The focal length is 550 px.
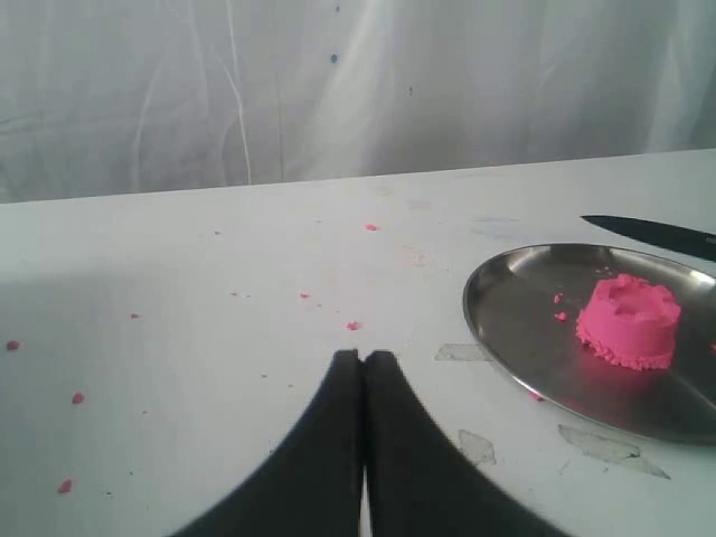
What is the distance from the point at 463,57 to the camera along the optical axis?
780 millimetres

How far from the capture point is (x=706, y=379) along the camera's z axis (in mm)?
377

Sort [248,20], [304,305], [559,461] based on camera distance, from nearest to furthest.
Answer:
1. [559,461]
2. [304,305]
3. [248,20]

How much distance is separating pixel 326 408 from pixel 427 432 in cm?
1.7

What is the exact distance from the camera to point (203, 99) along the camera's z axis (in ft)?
2.33

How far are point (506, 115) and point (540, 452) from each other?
0.63m

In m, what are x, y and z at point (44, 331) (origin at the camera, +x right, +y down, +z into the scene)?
(-0.228, 0.065, 0.406)

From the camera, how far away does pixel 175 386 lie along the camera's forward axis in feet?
1.17

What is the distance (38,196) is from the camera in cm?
71.1

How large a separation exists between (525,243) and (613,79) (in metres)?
0.45

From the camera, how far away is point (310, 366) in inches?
14.83

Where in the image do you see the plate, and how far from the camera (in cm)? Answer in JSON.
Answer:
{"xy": [503, 324], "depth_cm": 42.9}

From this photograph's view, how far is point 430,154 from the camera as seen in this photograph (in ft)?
2.74

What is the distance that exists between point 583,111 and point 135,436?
805 millimetres

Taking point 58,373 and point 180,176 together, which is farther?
point 180,176

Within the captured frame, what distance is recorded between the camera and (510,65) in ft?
2.64

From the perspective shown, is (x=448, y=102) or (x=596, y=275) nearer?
(x=596, y=275)

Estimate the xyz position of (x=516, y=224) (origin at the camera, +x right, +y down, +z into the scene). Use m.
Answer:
(0.176, -0.021, 0.607)

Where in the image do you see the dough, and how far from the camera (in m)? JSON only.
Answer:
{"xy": [629, 322], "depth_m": 0.393}
